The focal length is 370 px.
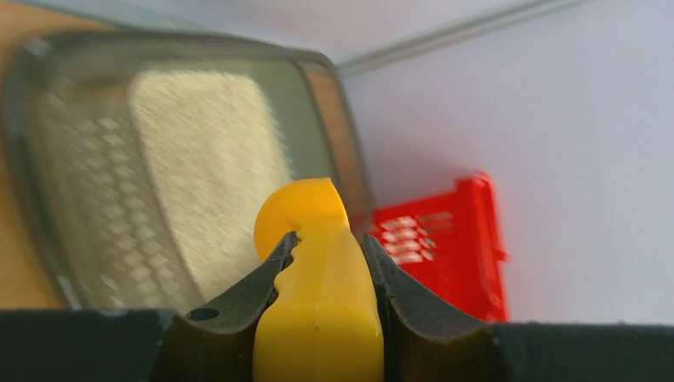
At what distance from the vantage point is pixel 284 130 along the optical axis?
1.663ft

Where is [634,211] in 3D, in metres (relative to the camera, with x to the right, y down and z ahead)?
(0.499, 0.035, 0.621)

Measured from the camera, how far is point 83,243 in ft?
0.66

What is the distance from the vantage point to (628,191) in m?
0.62

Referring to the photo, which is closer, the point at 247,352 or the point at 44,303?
the point at 247,352

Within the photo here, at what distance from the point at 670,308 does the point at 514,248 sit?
0.25m

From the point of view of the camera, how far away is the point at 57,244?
0.633 feet

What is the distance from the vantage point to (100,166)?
213 mm

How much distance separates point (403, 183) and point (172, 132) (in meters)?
0.53

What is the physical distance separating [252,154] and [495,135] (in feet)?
1.54

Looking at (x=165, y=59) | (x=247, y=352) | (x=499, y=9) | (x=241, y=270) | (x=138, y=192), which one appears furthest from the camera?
(x=499, y=9)

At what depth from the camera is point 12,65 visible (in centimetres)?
18.9

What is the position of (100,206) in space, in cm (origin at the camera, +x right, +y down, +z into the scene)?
(-13.5, 0.9, 20.9)

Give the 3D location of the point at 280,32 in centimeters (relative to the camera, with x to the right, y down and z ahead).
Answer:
(-8.0, -22.3, 52.6)

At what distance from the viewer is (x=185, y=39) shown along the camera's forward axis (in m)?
0.28

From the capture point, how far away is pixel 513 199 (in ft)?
2.29

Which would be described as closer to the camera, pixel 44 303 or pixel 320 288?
pixel 320 288

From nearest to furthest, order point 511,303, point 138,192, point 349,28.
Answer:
point 138,192, point 349,28, point 511,303

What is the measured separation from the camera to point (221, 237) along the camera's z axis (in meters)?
0.38

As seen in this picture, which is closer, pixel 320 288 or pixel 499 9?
pixel 320 288

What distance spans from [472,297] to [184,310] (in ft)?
1.36

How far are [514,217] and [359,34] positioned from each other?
436 millimetres

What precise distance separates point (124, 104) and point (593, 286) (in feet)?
2.51
